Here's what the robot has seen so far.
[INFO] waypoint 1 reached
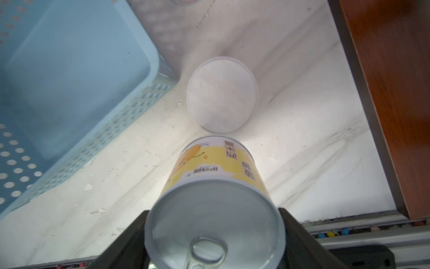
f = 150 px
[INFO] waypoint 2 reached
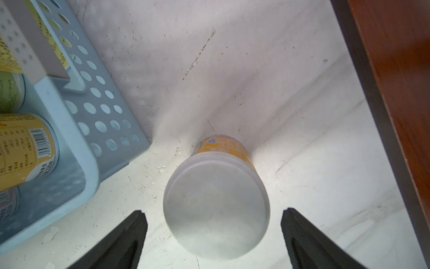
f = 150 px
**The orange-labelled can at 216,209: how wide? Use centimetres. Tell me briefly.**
Approximately 6.6 cm.

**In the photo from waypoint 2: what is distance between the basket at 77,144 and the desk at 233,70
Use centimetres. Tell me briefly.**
Somewhere around 13.3 cm.

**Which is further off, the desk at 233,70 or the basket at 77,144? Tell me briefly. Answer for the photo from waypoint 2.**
The desk is further.

